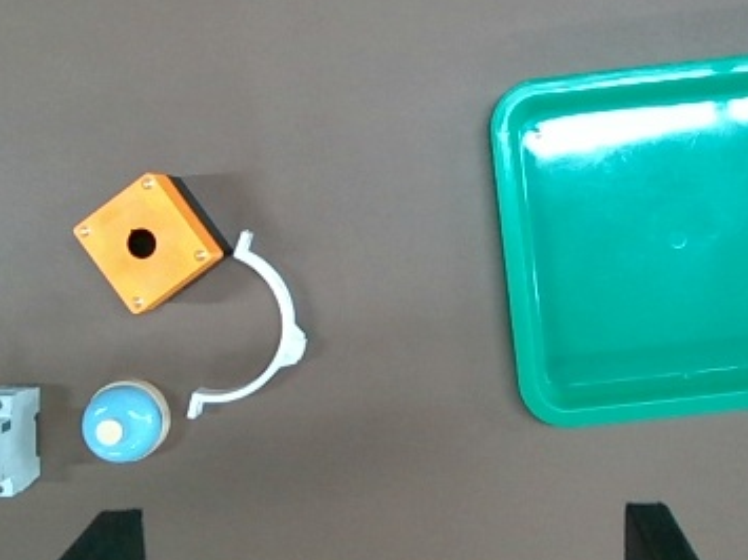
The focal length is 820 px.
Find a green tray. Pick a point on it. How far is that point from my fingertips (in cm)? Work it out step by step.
Where the fingertips would meet: at (385, 520), depth: about 16.4 cm
Green tray: at (725, 226), depth: about 63.6 cm
Ahead = object depth - fingertip depth = 63.6 - 16.4 = 47.2 cm
Right of the fingertips: about 23.5 cm
Down from the fingertips: about -5.8 cm
Straight-line distance = sqrt(ahead^2 + right^2 + down^2) = sqrt(47.2^2 + 23.5^2 + (-5.8)^2) = 53.0 cm
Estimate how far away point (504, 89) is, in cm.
63.8
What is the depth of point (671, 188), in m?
0.636
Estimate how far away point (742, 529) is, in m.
0.641
